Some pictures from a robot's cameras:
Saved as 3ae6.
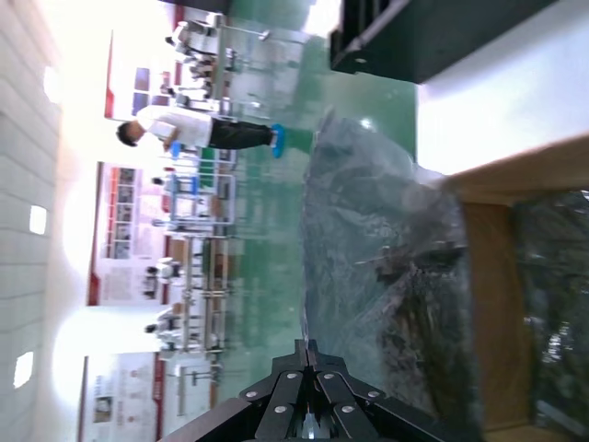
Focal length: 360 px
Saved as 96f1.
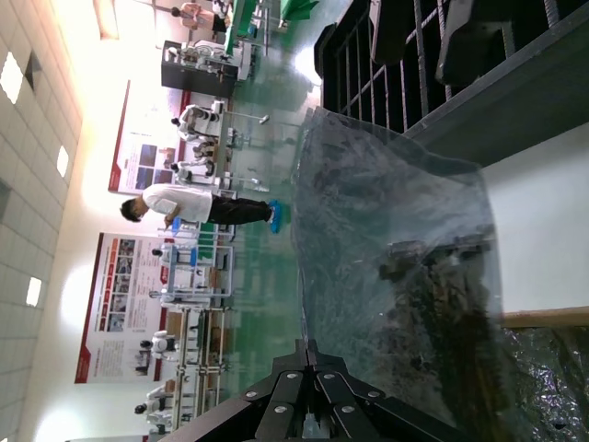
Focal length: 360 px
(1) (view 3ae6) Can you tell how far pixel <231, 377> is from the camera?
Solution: 530 centimeters.
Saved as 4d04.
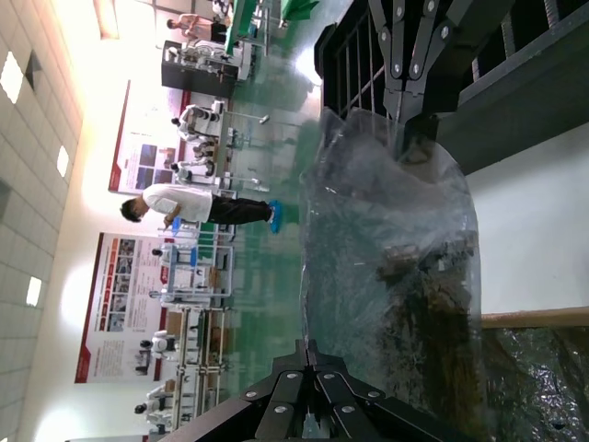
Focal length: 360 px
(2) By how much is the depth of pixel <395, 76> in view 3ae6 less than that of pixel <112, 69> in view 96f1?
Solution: 619 centimeters.
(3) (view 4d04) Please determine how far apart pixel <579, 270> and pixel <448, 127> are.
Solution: 20 centimeters.
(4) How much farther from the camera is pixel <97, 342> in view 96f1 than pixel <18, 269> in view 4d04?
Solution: 76 centimeters.
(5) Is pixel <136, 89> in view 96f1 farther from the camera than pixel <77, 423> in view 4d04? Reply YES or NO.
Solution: YES.
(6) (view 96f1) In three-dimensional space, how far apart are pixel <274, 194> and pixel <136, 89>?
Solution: 429 centimeters.
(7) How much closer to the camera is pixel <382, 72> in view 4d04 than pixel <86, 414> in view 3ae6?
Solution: 503 centimeters.
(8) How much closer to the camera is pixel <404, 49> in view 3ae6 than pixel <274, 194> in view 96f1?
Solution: 371 centimeters.
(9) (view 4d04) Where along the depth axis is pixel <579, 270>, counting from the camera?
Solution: 36 centimeters.
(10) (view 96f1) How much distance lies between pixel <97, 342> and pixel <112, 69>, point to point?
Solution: 491 centimeters.
